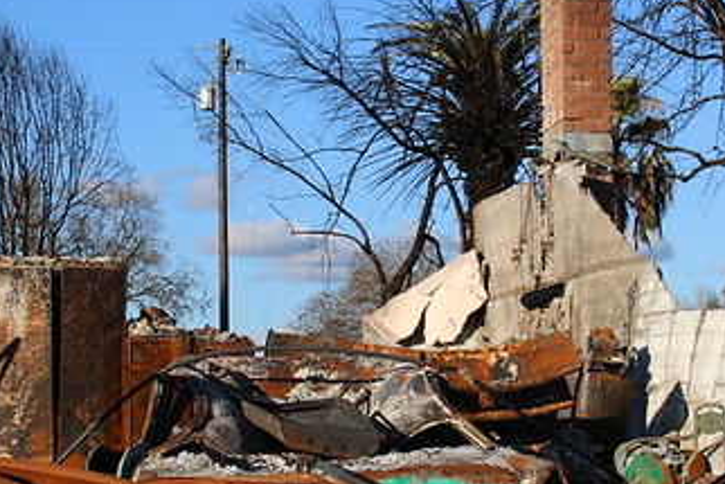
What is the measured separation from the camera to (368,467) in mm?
6990

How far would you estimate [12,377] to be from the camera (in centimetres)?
862

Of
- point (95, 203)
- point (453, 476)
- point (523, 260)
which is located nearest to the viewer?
point (453, 476)

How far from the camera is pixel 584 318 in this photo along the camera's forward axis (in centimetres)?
1033

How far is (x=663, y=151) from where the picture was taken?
14.9m

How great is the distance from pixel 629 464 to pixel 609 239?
101 inches

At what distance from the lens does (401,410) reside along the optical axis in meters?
8.24

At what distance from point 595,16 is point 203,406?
543 centimetres

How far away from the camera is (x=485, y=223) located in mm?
12118

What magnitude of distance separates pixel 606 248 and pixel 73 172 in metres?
15.8

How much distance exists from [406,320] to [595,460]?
377 cm

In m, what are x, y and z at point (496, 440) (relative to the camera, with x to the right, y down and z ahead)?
(0.76, 1.13, 8.18)

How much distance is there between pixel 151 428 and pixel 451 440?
1689 mm

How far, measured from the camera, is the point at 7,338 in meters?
8.67

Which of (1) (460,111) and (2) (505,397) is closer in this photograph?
(2) (505,397)

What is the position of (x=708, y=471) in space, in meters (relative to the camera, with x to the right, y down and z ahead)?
(1.99, 1.32, 8.24)

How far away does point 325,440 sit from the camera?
7.66 metres

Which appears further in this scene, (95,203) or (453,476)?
(95,203)

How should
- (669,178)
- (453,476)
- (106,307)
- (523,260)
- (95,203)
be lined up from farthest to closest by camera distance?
(95,203) → (669,178) → (523,260) → (106,307) → (453,476)

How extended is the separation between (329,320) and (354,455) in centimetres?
2271

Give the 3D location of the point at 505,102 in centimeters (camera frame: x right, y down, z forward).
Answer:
(175, -170, 1763)

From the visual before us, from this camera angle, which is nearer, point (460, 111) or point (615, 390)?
point (615, 390)

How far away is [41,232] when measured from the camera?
24.1 m
